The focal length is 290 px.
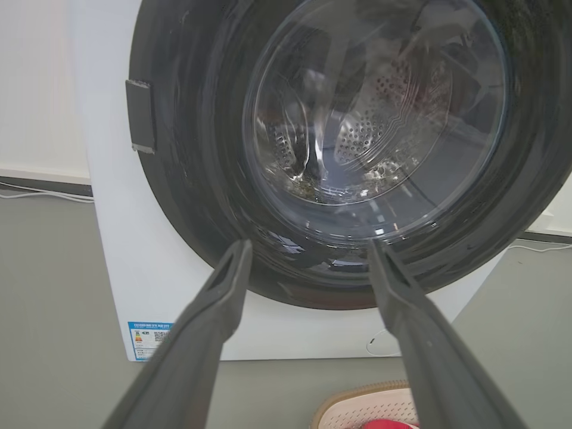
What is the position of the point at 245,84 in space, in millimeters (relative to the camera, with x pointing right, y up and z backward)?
(-38, 123, -273)

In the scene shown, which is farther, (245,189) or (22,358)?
(22,358)

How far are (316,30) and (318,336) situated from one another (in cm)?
43.7

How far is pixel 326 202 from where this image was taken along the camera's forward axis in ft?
1.229

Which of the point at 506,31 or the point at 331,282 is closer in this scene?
the point at 506,31

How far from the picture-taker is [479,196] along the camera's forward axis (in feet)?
1.140

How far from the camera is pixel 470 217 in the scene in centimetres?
35.6

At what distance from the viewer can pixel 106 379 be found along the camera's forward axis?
0.470 m

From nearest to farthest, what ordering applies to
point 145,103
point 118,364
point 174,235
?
point 145,103 → point 174,235 → point 118,364

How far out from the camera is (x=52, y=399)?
44.0 cm

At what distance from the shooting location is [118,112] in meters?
0.281

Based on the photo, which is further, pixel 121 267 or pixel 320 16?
pixel 121 267

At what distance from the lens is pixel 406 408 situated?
388mm

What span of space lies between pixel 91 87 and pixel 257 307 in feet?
1.066

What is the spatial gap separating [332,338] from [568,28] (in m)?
0.499

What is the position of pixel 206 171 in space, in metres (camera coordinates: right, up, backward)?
(-0.080, 0.043, -0.297)

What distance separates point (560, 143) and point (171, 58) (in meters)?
0.407

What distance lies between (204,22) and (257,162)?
139 mm

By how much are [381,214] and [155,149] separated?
0.905 feet

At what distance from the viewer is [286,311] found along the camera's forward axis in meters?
0.439

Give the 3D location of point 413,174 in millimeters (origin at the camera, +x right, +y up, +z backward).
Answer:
(170, 54, -374)

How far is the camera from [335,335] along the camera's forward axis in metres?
0.483

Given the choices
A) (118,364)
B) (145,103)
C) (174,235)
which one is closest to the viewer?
(145,103)
